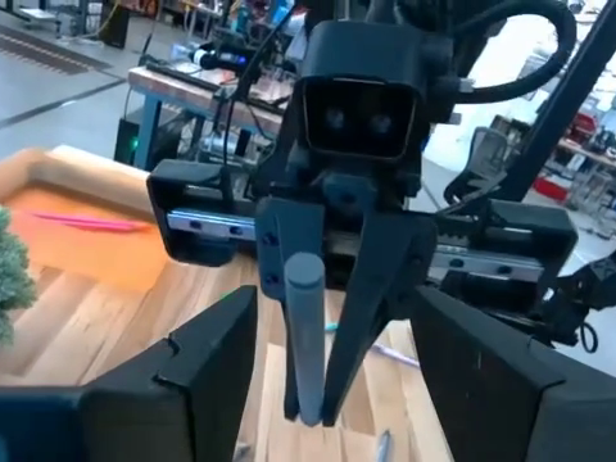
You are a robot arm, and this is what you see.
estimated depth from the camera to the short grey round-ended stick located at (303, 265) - 9.6 centimeters
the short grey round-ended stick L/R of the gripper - left
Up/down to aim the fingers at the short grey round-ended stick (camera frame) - up
